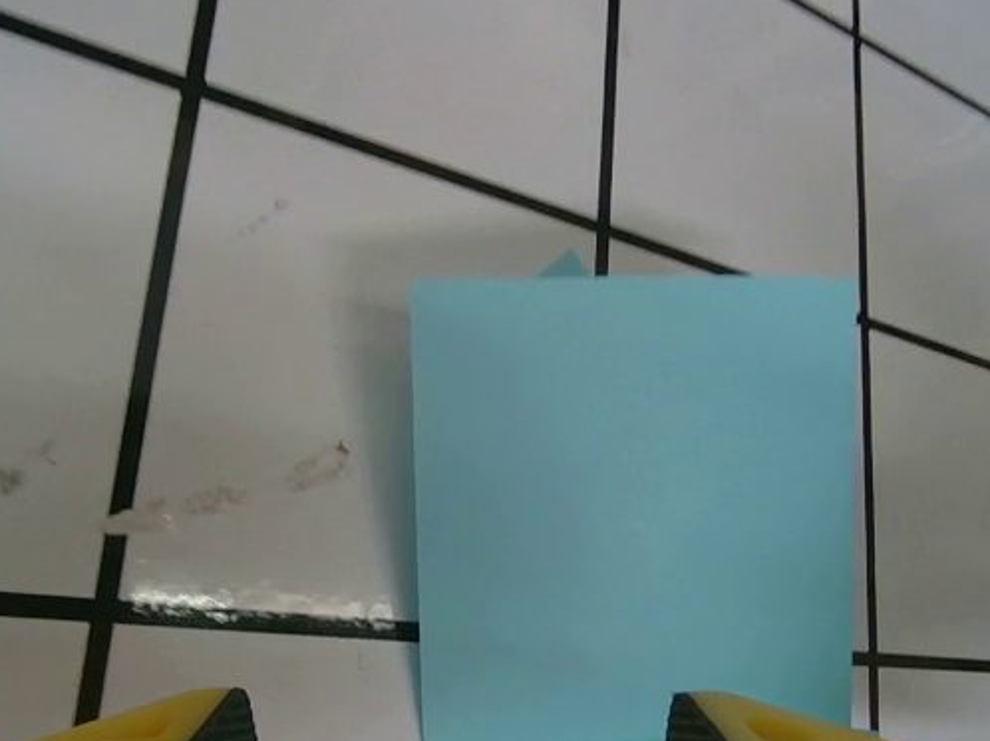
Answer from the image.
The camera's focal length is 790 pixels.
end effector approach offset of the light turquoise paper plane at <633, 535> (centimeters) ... 6.4
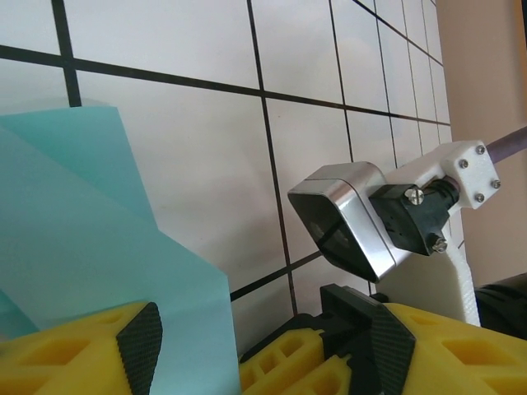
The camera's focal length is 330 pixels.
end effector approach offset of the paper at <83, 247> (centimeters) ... 1.5
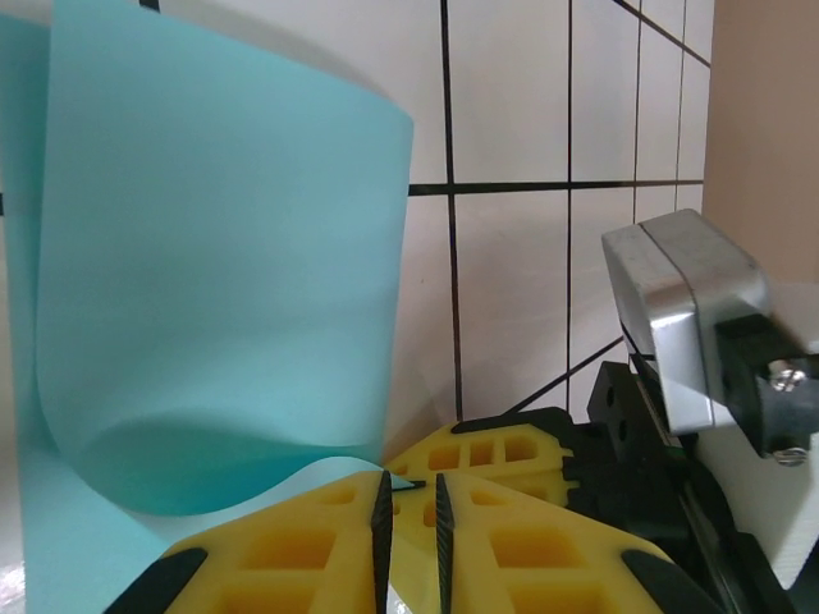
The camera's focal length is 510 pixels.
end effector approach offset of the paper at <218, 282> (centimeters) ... 4.1
